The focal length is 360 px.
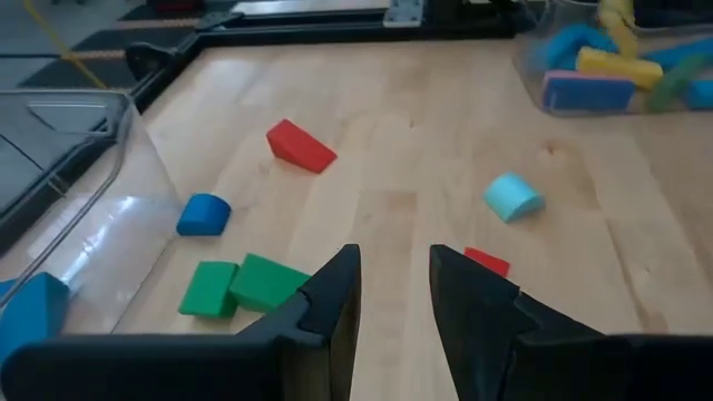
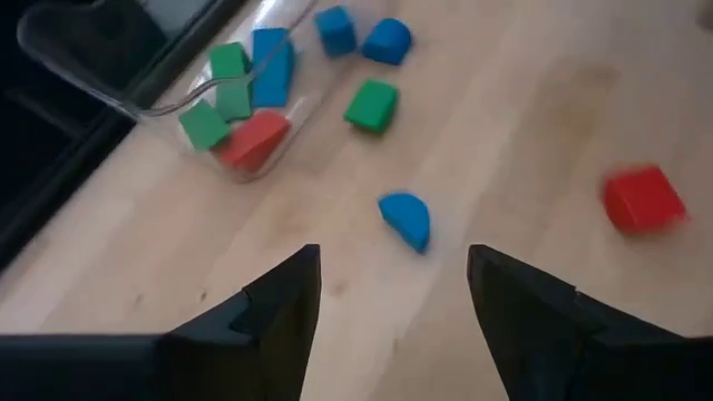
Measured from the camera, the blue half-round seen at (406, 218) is 22.2 centimetres away.
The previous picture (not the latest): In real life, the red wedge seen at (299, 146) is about 6.5 centimetres long.
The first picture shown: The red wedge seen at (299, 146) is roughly 3.3 centimetres across.
